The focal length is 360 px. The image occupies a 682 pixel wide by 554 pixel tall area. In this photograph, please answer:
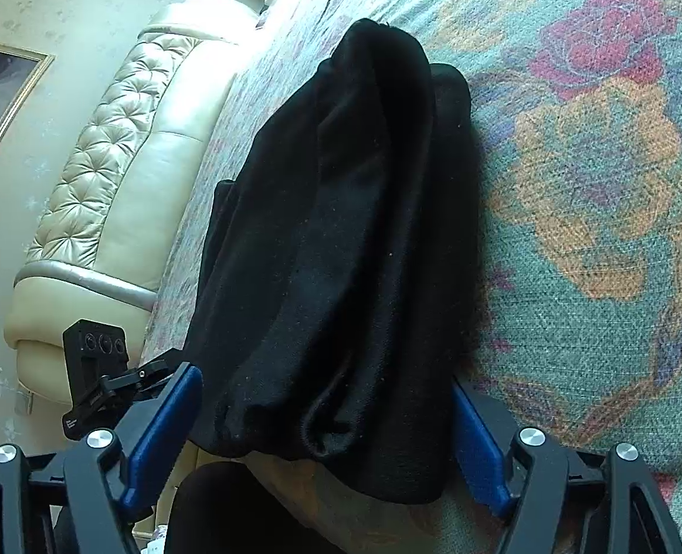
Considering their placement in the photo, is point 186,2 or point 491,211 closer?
point 491,211

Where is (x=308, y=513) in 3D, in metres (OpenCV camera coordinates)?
(-0.016, 0.133, 0.171)

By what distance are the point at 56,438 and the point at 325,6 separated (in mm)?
1782

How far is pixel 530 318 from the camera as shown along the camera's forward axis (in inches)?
4.14

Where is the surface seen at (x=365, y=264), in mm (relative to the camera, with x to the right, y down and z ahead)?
(8, -4, 122)

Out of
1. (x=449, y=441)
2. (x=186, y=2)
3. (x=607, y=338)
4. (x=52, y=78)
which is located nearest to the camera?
(x=607, y=338)

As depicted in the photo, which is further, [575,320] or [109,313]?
[109,313]

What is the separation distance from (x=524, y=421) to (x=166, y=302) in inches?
39.18

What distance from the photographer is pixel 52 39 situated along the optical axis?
120.5 cm

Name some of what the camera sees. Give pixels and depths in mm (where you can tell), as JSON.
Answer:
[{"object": "cream tufted headboard", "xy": [111, 173], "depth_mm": 1151}, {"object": "pants", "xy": [345, 244]}]

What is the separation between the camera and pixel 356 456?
0.111 m

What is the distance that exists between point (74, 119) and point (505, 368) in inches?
76.68

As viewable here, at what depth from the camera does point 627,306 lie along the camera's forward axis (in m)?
0.077

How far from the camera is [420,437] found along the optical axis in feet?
0.334

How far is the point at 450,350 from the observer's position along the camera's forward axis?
109 millimetres

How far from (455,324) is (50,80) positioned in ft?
7.117

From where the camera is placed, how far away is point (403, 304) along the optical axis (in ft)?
0.379

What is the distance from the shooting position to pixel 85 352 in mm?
306
